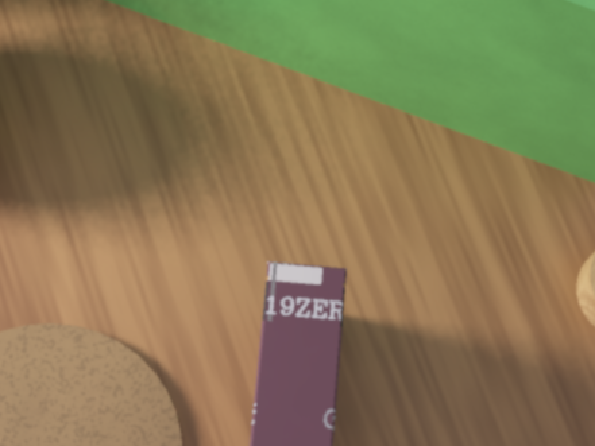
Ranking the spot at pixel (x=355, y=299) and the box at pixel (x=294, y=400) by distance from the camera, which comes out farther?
the spot at pixel (x=355, y=299)

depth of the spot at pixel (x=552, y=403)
42 cm

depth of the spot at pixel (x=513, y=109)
41 cm

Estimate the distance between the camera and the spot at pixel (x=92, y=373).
41 cm

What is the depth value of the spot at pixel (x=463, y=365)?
42 cm

